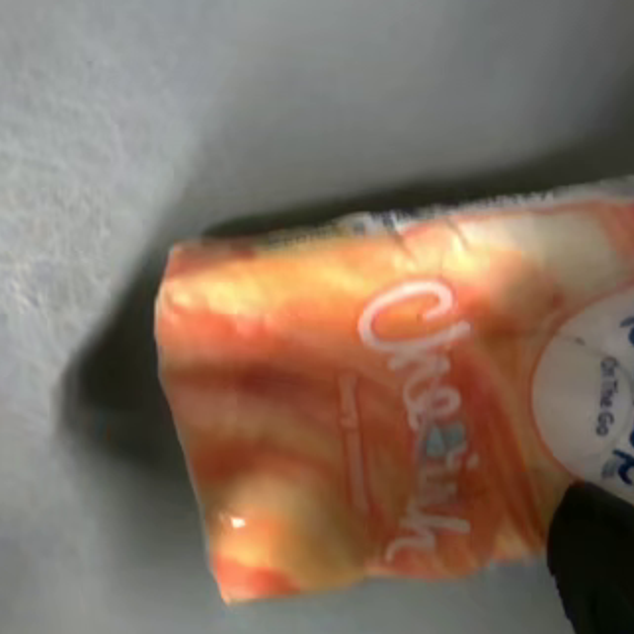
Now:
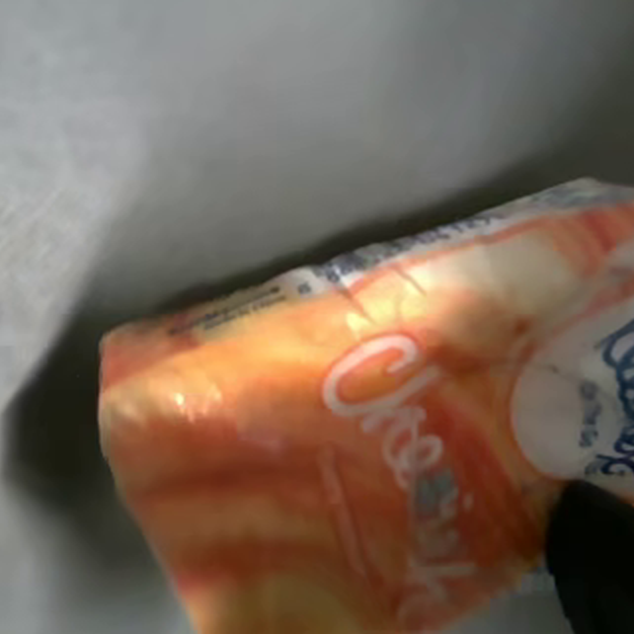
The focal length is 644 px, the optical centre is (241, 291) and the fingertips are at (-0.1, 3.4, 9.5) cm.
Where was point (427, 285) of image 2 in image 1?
[473, 242]
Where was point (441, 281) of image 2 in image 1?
[487, 240]
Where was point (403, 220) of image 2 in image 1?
[452, 183]
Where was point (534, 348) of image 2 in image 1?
[564, 319]
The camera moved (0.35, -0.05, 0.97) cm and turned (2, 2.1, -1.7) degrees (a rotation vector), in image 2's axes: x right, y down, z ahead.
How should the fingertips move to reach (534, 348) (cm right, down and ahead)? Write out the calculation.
Match in image 1: (564, 319)
Lens distortion: small
Without the rotation = (564, 319) rotated by (-2, -2.1, 1.7) degrees = (534, 350)
Shift in y = 350 - 348 = 2 px, too small to triangulate
Estimated depth: about 8.5 cm
Right of the camera = (x - centre x) * depth / focal length = (534 - 241) * 8.5 / 644 = 3.9 cm
Down from the camera = (y - centre y) * depth / focal length = (348 - 291) * 8.5 / 644 = 0.8 cm
From the fingertips = (right, down, depth) - fingertips = (3.9, 0.8, 8.5) - (-0.1, 3.4, 9.5) = (4.0, -2.6, -1.0) cm
Between the fingers? no
